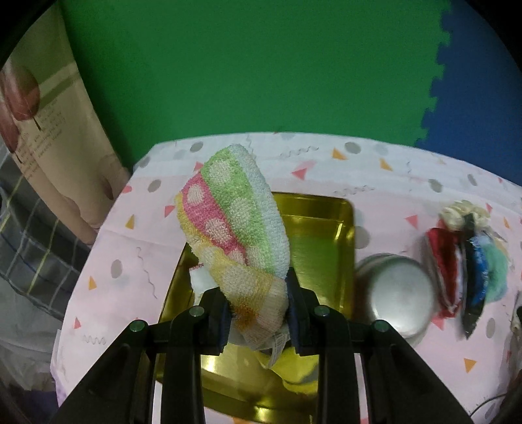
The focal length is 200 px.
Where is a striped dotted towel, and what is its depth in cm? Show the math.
Pixel: (229, 217)
Opposite edges: (207, 268), (283, 225)
Size in pixels = sqrt((283 - 207)**2 + (268 - 225)**2) = 87 px
Real size ~ 4.6 cm
Depth = focal length * real size / size in pixels = 200 * 4.6 / 87 = 10.6 cm
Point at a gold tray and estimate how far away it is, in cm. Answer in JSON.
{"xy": [238, 387], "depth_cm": 16.0}
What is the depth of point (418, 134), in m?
0.29
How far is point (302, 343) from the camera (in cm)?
6.4
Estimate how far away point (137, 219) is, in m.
0.32
